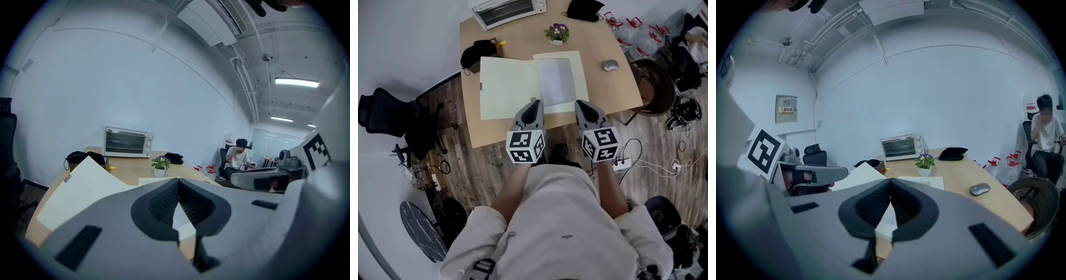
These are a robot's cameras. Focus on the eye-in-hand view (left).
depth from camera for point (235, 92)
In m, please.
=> Estimated at 2.131 meters.
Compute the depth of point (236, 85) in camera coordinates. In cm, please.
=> About 213.4 centimeters from the camera.
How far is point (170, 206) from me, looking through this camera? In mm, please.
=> It's about 83 millimeters away.
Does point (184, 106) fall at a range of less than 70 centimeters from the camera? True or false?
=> false
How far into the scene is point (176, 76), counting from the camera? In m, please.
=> I'd estimate 1.000 meters.
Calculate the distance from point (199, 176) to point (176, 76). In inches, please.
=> Straight line: 49.9 inches.
